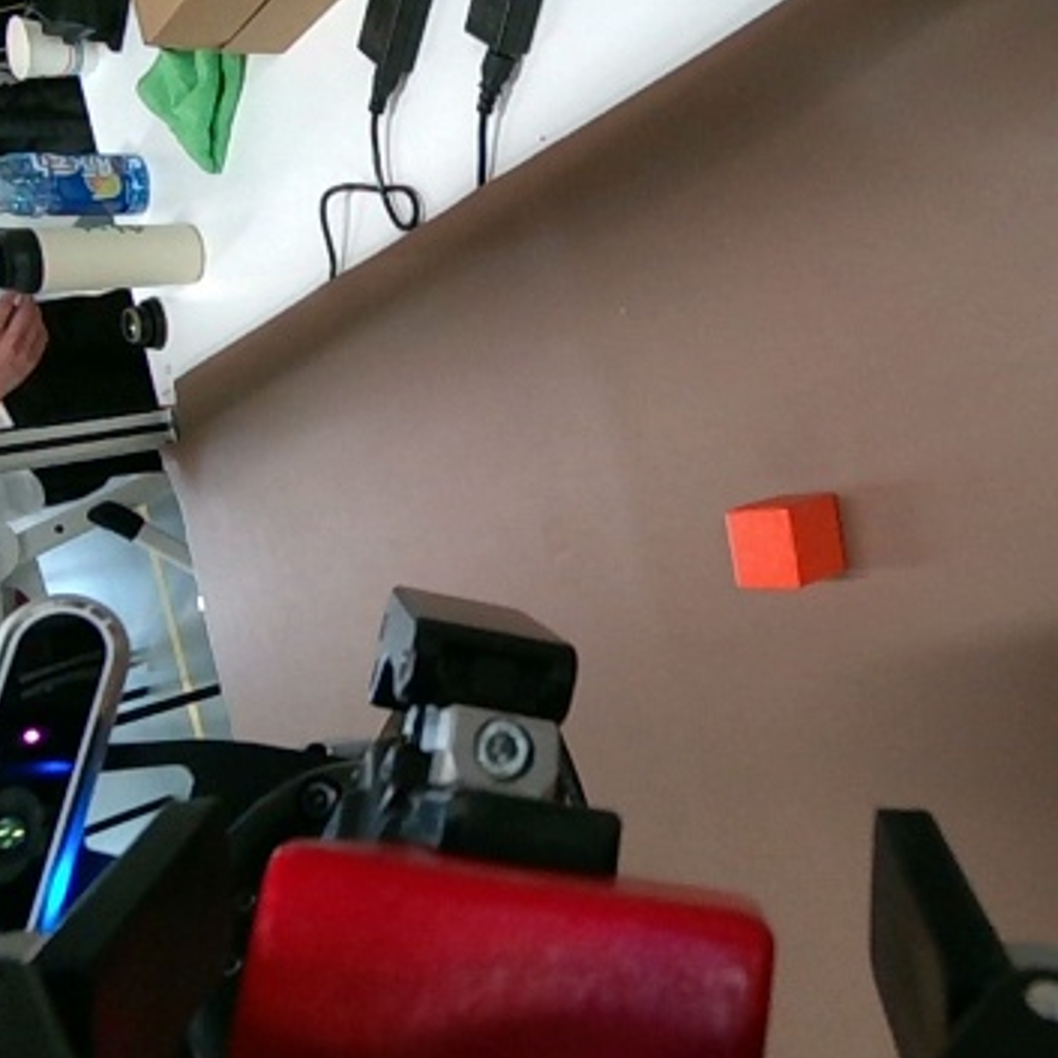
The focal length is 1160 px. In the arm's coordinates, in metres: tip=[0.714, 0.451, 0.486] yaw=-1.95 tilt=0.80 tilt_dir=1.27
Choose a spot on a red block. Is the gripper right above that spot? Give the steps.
Red block: pixel (496, 1014)
Where the gripper would land: (561, 841)
Error right in the picture ≈ 0.014 m (measured parallel to the ground, though from here the point appears left of the landing spot)
Error up in the picture ≈ -0.007 m
Picture right, in the arm's axes = (cos(yaw), sin(yaw)) = (cos(-1.95), sin(-1.95)) = (-0.370, -0.929)
Picture up, in the arm's axes = (-sin(yaw), cos(yaw)) = (0.929, -0.370)
Move = error right × picture right + error up × picture up = 0.014 × (-0.370, -0.929) + (-0.007) × (0.929, -0.370) = (-0.012, -0.010) m
New position = tip + move = (0.714, 0.451) + (-0.012, -0.010) = (0.702, 0.441) m
Distance to move = √((-0.012)² + (-0.010)²) = 0.016 m
Lined up (within 0.02 m)? 0.016 < 0.02, so yes
